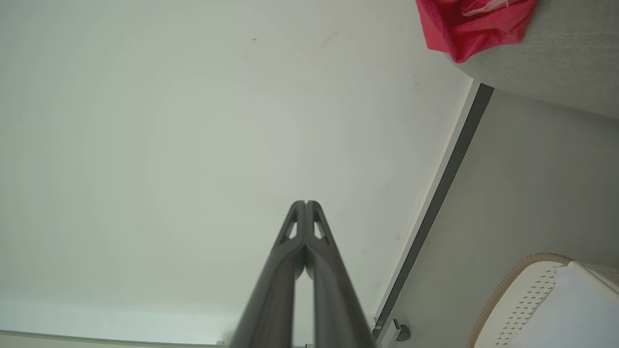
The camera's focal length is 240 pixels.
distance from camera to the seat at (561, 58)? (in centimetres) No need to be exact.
17 cm

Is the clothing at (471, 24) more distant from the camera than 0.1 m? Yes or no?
yes

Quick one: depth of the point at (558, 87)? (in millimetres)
196 mm

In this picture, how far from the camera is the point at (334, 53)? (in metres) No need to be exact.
0.52 m

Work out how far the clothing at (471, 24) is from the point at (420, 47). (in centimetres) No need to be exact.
39 cm

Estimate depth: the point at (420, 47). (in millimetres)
527 mm

